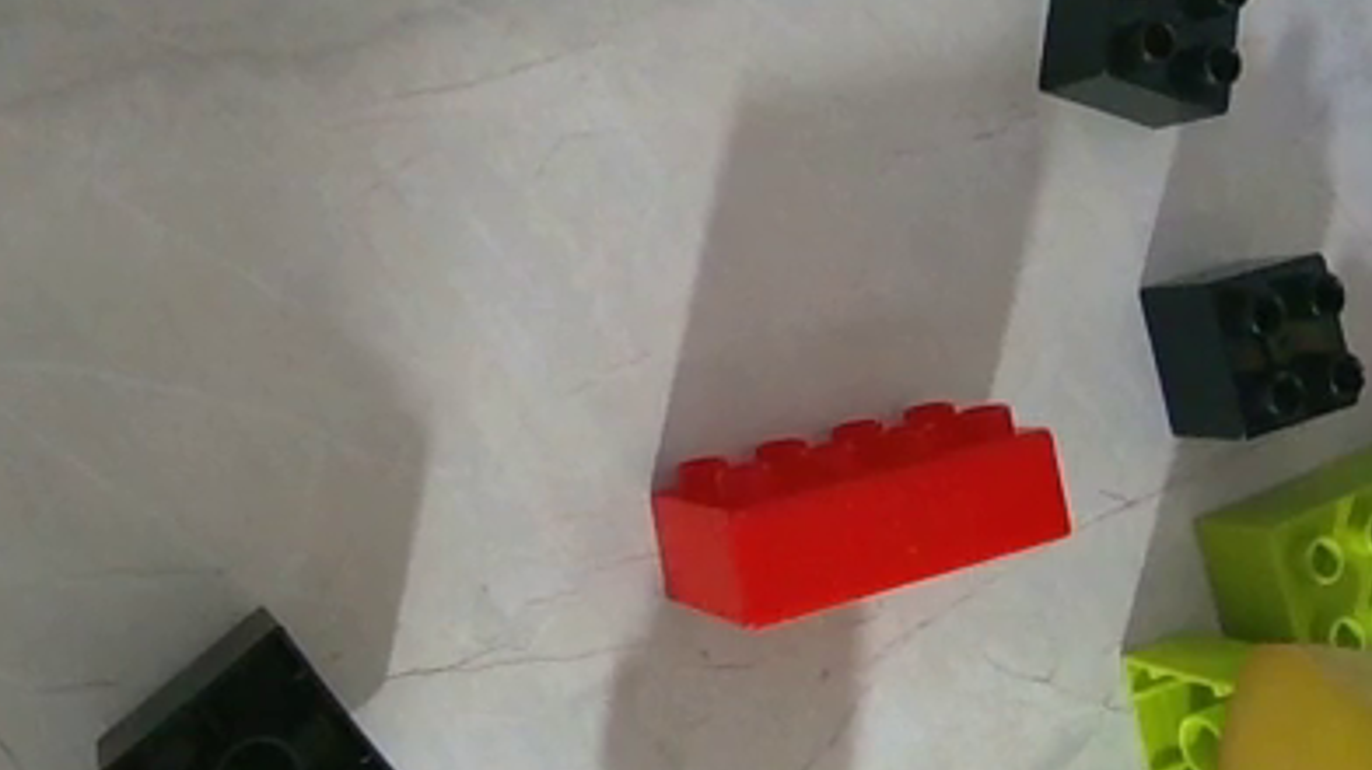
(1) From the camera's perspective, is 'to the right of the black lego cube @ column 239, row 764' a wrong description of where the small black cube @ column 1251, row 344 is?
(A) no (B) yes
Solution: (A) no
(2) If a visual-servo error is the small black cube @ column 1251, row 344's pixel position minus the black lego cube @ column 239, row 764's, does the x part of that error point left or right?
(A) right (B) left
Solution: (A) right
